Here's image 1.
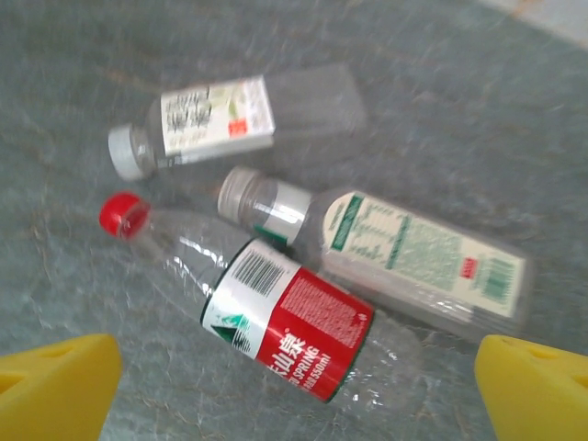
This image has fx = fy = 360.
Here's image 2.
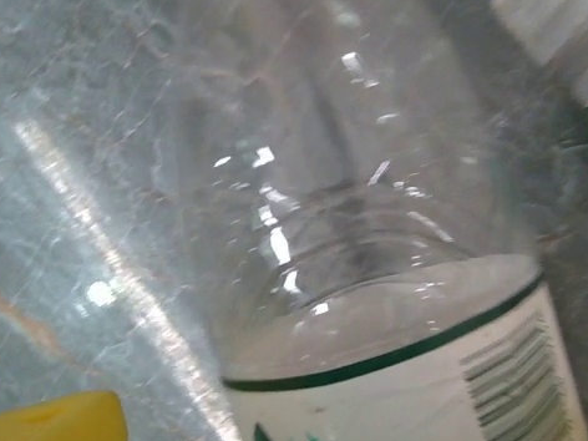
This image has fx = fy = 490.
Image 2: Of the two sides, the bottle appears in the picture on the right.
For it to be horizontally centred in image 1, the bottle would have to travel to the left.
